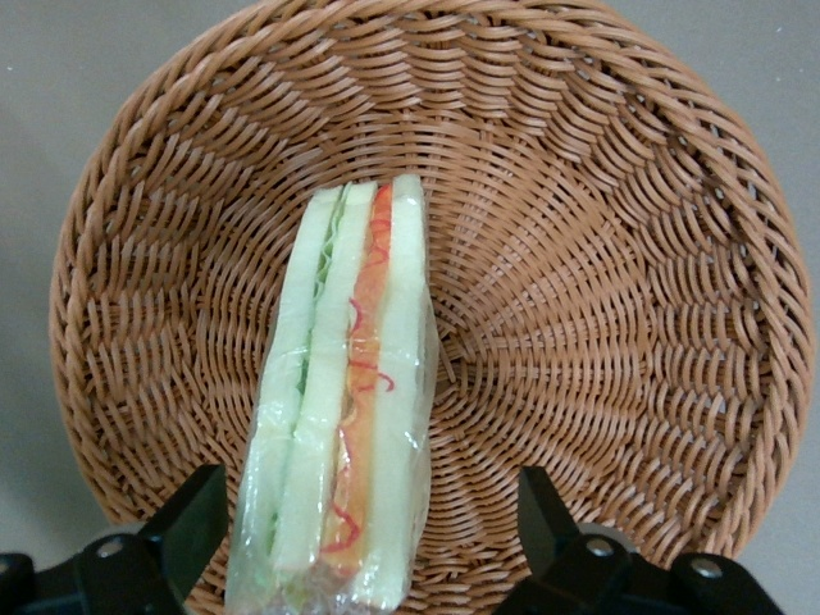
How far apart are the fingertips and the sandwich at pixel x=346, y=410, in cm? 3.0 cm
